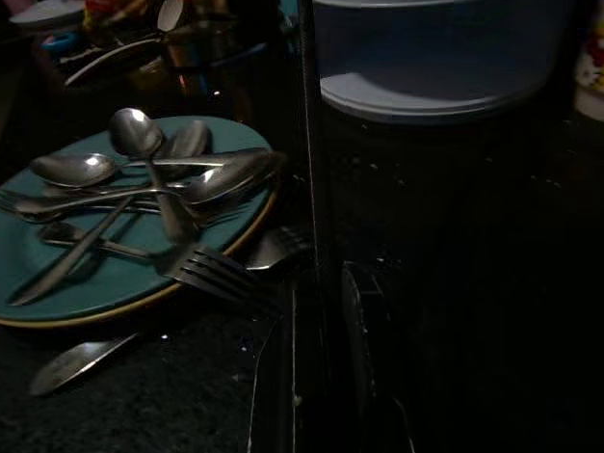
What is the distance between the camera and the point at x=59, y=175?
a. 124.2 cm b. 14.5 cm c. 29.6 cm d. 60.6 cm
c
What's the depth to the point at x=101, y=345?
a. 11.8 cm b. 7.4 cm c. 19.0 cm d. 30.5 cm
c
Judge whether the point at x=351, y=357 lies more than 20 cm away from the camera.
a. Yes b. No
b
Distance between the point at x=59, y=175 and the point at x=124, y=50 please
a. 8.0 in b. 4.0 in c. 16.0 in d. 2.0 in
c
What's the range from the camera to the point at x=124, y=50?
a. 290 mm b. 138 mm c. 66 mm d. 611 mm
d
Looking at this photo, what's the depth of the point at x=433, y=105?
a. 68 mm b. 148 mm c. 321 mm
c
